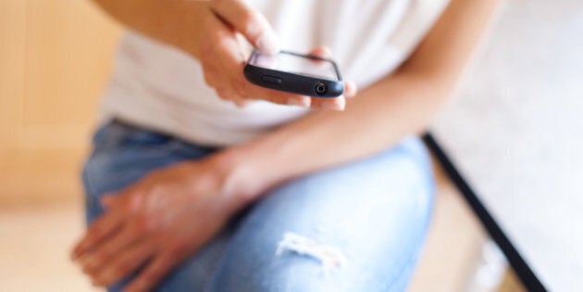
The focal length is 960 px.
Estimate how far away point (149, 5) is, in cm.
66.1
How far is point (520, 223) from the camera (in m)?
0.666
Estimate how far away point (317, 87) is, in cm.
58.0
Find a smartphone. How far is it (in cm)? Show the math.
Pixel: (295, 74)
Opposite edges: (245, 66), (343, 82)
Apparent size = √((343 - 245)² + (82 - 66)²) = 99 px
True size ≈ 6.0 cm
Depth = focal length · true size / apparent size = 960 · 6.0 / 99 = 58.2 cm
